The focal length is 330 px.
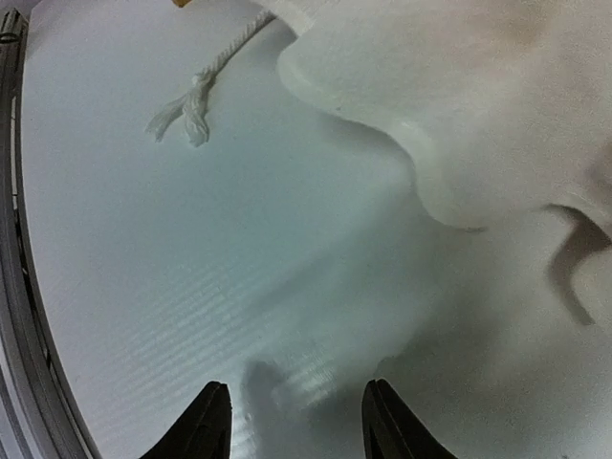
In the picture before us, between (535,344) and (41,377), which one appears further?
(41,377)

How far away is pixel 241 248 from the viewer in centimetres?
12.5

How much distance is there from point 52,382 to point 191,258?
105 millimetres

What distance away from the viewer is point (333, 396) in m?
0.103

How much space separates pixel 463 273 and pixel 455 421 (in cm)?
5.3

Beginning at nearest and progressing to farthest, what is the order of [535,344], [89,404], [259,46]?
[535,344], [89,404], [259,46]

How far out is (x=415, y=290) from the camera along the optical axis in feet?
0.356

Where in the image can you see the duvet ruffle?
(459, 96)

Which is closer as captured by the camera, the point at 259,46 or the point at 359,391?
the point at 359,391

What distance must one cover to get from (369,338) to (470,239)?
52 mm

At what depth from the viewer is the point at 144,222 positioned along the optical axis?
0.447 ft

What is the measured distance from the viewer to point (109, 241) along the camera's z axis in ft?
0.450

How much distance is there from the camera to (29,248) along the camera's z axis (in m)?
0.150

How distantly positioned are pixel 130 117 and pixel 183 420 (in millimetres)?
156

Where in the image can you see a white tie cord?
(196, 100)

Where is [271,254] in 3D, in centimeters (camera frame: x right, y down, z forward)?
(-1.0, 0.9, 12.2)

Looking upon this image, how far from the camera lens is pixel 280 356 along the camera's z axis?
0.360 feet

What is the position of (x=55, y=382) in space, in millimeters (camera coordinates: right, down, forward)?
(-122, 76, 121)

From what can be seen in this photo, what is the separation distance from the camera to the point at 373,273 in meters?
0.113
